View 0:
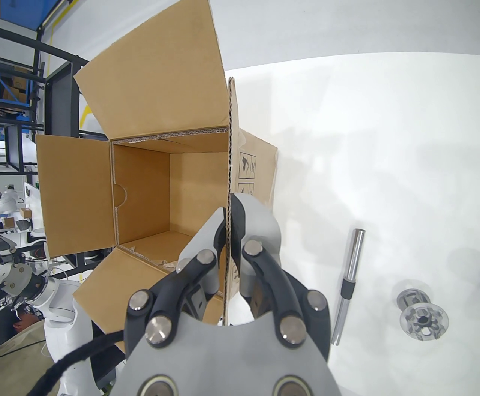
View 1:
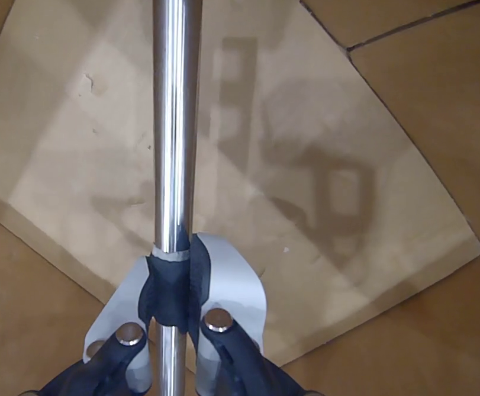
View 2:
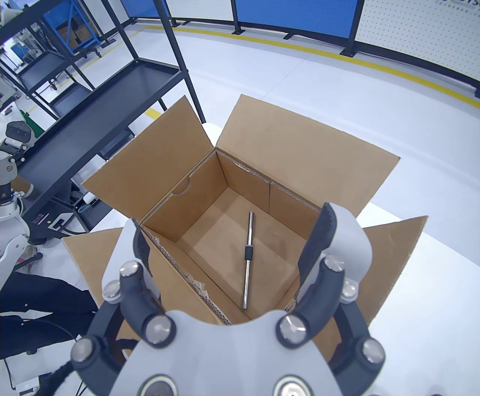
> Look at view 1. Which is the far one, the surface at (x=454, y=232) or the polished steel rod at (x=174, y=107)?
The surface at (x=454, y=232) is further.
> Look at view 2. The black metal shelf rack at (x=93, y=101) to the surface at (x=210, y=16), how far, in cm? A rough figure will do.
I get 264 cm.
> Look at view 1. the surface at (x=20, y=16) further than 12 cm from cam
yes
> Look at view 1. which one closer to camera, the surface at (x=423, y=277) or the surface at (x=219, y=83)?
The surface at (x=219, y=83).
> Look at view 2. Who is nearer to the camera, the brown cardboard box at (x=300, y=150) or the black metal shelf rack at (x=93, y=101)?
The brown cardboard box is closer to the camera.
